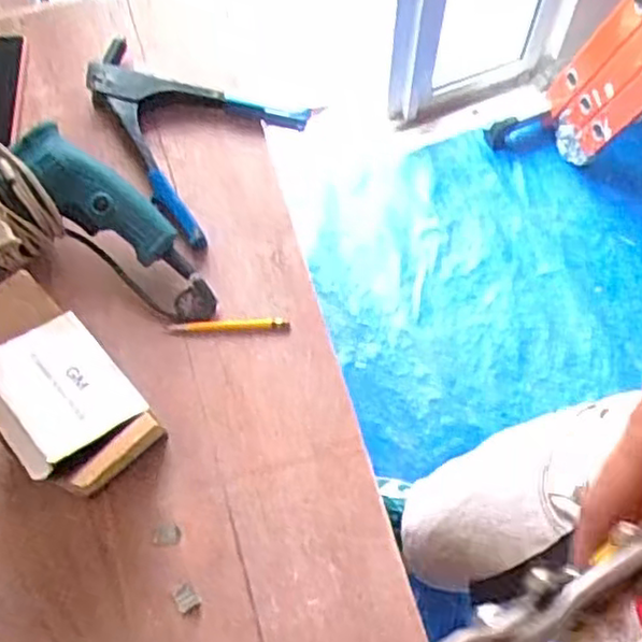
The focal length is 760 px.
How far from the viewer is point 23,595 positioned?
65.7cm

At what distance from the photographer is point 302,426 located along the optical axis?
2.370 feet

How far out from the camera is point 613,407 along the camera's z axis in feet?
1.794

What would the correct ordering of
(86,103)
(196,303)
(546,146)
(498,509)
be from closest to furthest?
(498,509)
(196,303)
(86,103)
(546,146)

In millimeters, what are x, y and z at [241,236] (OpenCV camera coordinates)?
(-82, -88, 789)

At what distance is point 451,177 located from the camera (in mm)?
1697

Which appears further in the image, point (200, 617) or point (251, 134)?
point (251, 134)

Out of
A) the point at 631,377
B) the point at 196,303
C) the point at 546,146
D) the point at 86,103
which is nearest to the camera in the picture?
the point at 196,303

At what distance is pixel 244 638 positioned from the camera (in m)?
0.634

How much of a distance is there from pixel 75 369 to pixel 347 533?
277 millimetres

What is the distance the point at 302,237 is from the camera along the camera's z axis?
64.16 inches

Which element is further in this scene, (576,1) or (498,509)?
(576,1)

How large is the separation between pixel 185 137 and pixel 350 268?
782 mm

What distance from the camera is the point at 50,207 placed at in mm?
747

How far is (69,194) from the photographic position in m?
0.748

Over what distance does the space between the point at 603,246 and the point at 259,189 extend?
1053mm

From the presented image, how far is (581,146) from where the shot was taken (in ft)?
5.340

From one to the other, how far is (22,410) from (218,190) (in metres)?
0.319

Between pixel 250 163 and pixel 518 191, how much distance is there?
1.006 m

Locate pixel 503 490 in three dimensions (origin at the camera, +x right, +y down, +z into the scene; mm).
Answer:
(150, 139, 620)

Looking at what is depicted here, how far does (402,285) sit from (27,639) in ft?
3.599

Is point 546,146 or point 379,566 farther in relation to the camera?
point 546,146

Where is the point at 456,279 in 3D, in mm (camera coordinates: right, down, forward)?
(288, -89, 1620)
